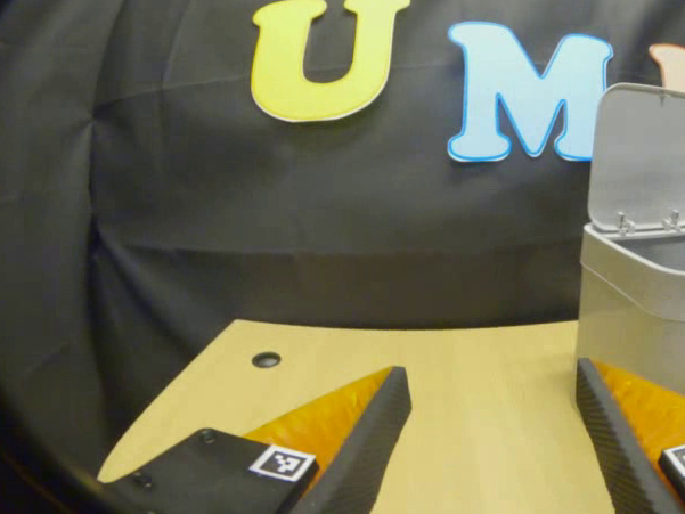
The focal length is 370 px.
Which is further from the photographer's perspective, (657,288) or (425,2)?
(425,2)

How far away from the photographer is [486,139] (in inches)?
23.81

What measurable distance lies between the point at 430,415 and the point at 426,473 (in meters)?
0.123

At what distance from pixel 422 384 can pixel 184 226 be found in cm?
63.5

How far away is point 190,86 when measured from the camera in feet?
2.319

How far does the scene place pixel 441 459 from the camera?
0.395 m

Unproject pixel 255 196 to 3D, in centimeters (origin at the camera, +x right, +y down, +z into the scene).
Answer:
(-18.8, -13.4, 74.8)

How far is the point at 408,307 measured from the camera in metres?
0.760

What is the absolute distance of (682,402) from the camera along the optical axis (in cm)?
7.1

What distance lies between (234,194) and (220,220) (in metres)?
0.075

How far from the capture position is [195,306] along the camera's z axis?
880 mm

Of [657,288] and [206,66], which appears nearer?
[657,288]

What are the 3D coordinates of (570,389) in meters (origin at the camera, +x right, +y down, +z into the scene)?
(0.329, 0.254, 0.458)

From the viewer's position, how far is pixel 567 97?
1.778 feet

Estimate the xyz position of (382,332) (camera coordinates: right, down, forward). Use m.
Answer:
(0.075, 0.179, 0.753)

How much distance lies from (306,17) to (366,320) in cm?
74.0

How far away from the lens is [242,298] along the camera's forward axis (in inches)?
32.96

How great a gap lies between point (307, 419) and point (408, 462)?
384mm

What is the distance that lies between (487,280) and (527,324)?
16.1cm

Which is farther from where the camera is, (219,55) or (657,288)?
(219,55)

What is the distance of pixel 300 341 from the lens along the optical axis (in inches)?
29.74
